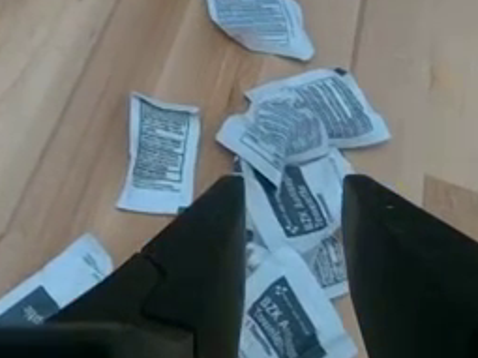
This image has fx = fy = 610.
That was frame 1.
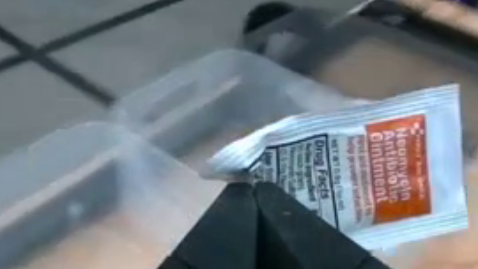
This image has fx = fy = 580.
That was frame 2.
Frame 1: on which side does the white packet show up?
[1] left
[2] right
1
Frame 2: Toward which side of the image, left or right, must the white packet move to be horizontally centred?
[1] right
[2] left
2
